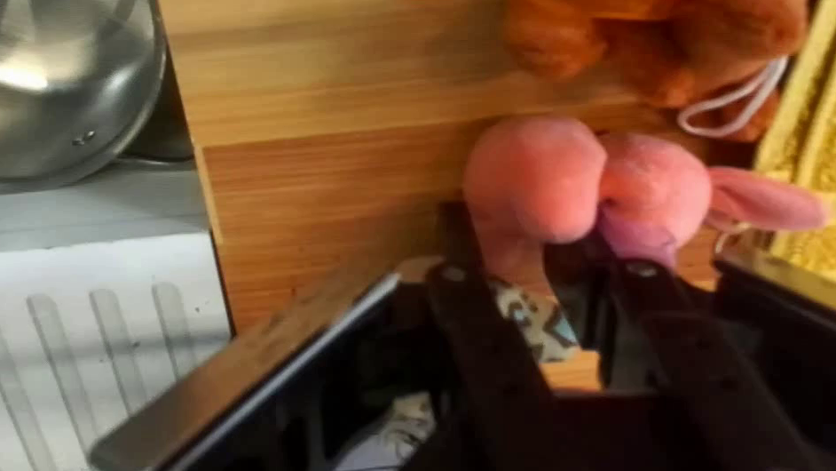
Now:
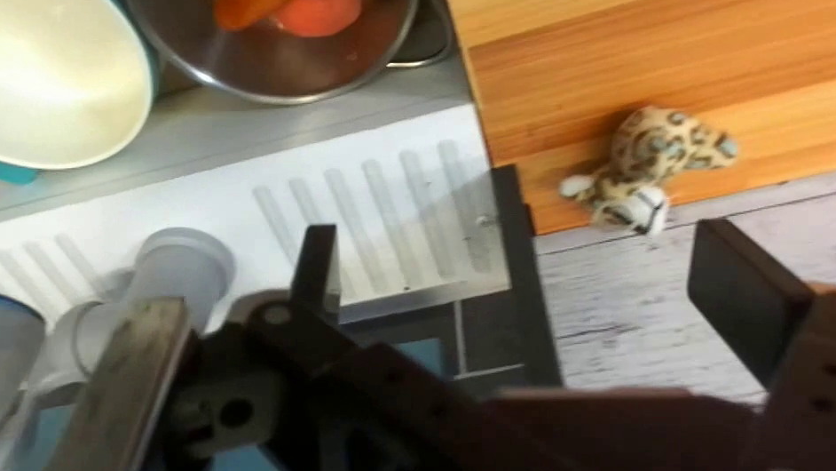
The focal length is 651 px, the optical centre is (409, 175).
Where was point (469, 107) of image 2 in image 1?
[204, 239]
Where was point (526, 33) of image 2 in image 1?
[291, 141]
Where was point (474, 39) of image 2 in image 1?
[212, 136]
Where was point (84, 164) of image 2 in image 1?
out of view
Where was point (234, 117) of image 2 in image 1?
out of view
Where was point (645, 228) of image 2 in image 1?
hidden
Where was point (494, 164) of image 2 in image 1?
[237, 330]
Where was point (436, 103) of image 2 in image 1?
[160, 224]
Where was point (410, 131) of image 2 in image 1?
[109, 261]
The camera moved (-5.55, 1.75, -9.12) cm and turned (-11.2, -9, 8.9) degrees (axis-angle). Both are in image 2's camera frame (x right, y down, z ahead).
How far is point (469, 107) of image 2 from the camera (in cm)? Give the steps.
In image 1: (204, 239)
Lens distortion: small
Corrected for the turn = (204, 239) rotated by (11.2, 9, -8.9) degrees = (314, 134)
Parallax in x = 314 − 469 = -155 px
Pixels from centre = 314 − 409 = -95 px
Depth = (focal length × move right − pixels from centre × move ahead) ÷ parallax = (651 × (-5.55) − (-95) × (-9.12)) ÷ (-155) = (-3613.05 − 866.4) ÷ (-155) = -4479.45 ÷ (-155) = 28.9 cm
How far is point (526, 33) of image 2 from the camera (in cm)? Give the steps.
In image 1: (291, 141)
Lens distortion: small
Corrected for the turn = (291, 141) rotated by (11.2, 9, -8.9) degrees = (379, 24)
Parallax in x = 379 − 526 = -147 px
Pixels from centre = 379 − 409 = -30 px
Depth = (focal length × move right − pixels from centre × move ahead) ÷ parallax = (651 × (-5.55) − (-30) × (-9.12)) ÷ (-147) = (-3613.05 − 273.6) ÷ (-147) = -3886.65 ÷ (-147) = 26.4 cm
